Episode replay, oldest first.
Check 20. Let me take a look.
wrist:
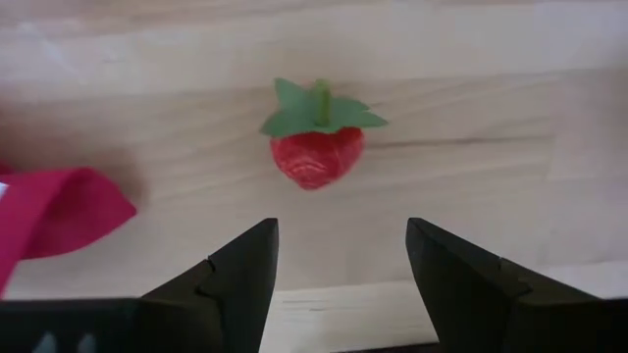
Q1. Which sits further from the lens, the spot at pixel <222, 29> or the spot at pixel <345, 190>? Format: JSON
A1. {"value": "spot at pixel <345, 190>"}

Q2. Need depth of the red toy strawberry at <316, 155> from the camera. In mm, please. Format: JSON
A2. {"value_mm": 98}

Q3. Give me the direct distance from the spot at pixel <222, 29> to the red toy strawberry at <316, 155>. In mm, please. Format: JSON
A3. {"value_mm": 57}

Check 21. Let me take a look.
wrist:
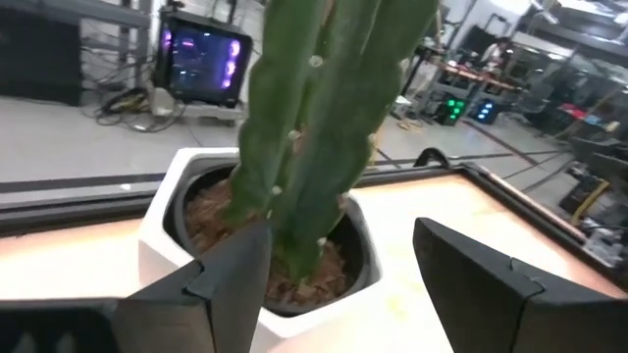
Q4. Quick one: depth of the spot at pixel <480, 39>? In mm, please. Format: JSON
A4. {"value_mm": 4522}

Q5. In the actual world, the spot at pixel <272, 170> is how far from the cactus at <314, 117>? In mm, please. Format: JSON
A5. {"value_mm": 34}

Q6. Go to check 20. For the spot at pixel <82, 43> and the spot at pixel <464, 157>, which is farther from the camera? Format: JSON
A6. {"value": "spot at pixel <464, 157>"}

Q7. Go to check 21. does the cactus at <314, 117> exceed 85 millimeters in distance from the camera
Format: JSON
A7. {"value": true}

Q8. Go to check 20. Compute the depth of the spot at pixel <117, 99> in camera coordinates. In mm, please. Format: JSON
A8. {"value_mm": 116}

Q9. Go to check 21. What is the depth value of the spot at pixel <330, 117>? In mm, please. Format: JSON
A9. {"value_mm": 121}

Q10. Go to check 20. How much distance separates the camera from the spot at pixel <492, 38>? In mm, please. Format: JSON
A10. {"value_mm": 118}

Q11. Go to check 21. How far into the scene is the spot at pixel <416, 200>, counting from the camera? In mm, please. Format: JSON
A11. {"value_mm": 574}

